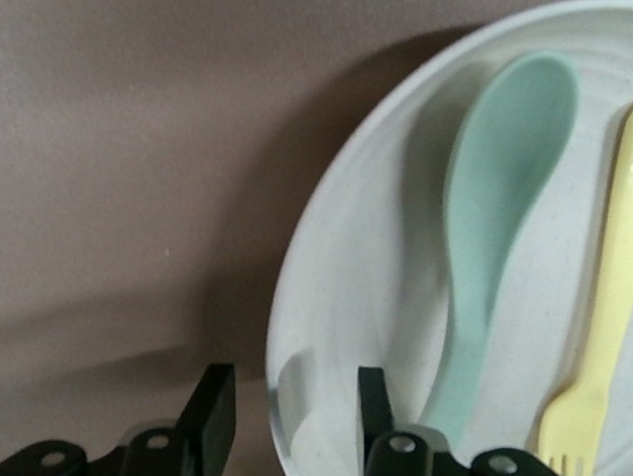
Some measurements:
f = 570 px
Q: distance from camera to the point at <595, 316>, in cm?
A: 20.4 cm
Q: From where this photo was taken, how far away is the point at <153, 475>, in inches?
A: 4.3 in
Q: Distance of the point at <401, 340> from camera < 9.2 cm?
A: nope
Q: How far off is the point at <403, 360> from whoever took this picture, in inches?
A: 7.7 in
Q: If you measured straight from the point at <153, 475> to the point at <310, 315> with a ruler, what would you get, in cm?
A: 7.3 cm
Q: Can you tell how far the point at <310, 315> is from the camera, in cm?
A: 17.3 cm
